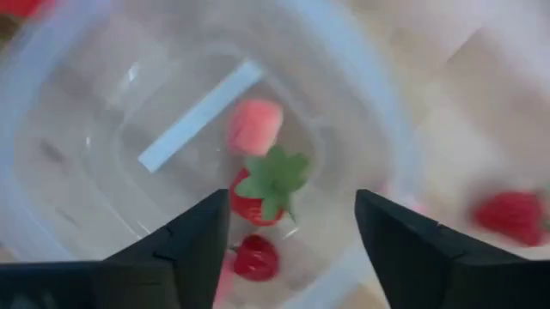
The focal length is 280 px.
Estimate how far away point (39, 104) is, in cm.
16.6
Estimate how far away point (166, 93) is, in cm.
16.0
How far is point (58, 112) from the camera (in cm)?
16.7
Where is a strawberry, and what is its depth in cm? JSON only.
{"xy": [262, 196], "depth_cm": 14.9}
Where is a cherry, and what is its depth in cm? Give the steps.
Position in the image: (255, 257)
Edges: (235, 257), (278, 257)
Apparent span = 278 − 235 = 43 px
Real span ≈ 2.5 cm
Distance = focal length × real span / apparent span = 280 × 2.5 / 43 = 16.3 cm
